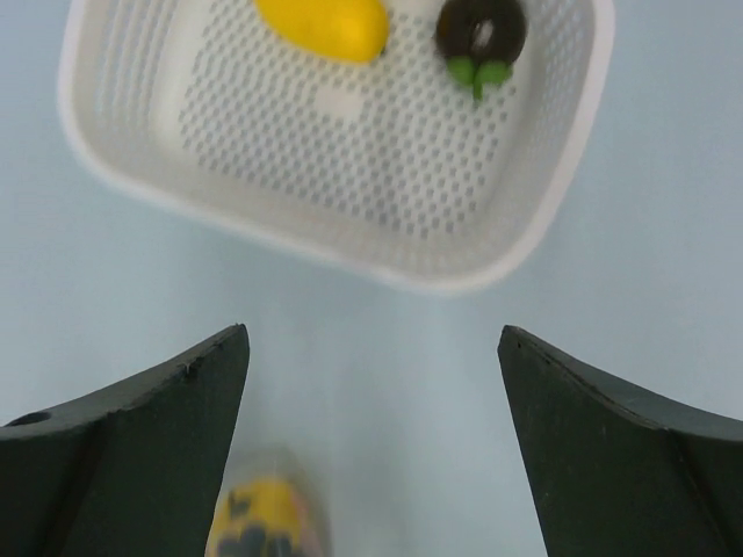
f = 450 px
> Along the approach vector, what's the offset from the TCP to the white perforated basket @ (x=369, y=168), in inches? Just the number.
9.0
